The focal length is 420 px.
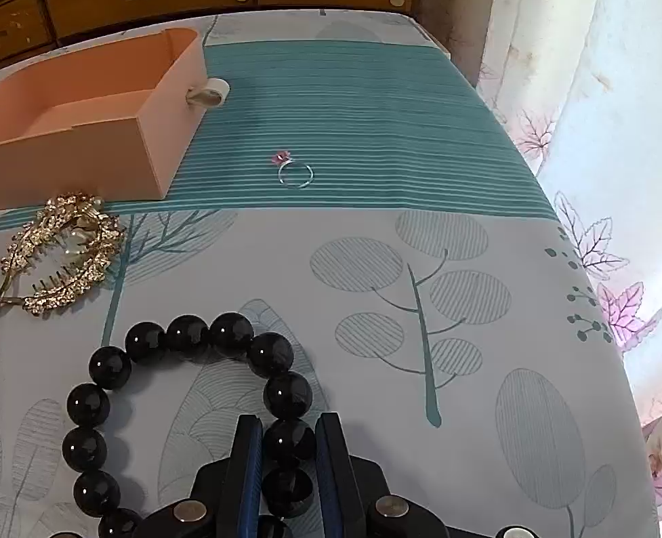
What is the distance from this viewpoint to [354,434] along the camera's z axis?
12.1 cm

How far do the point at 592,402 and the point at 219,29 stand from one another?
414mm

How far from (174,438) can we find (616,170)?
361 mm

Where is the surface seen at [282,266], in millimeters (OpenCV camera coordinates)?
(-19, -1, 162)

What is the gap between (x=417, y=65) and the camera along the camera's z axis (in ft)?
0.99

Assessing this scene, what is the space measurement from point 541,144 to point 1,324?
53.0cm

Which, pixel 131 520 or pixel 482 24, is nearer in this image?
pixel 131 520

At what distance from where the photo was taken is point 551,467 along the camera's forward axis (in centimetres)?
11.6

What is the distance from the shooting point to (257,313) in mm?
148

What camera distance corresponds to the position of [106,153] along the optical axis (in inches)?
6.36

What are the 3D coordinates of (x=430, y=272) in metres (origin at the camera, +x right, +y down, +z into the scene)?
(0.040, 0.001, 0.165)

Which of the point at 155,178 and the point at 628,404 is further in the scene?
the point at 155,178

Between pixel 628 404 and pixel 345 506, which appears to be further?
pixel 628 404

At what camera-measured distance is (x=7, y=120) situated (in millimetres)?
226

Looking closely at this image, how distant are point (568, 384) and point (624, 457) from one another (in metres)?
0.04

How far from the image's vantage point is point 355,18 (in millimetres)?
378

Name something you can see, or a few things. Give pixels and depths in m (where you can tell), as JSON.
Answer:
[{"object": "gold hair comb", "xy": [64, 264], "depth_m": 0.159}, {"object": "ring", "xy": [295, 173]}, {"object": "box", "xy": [64, 162], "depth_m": 0.163}, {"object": "black bead bracelet", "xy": [189, 332]}]

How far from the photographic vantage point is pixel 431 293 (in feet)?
0.52
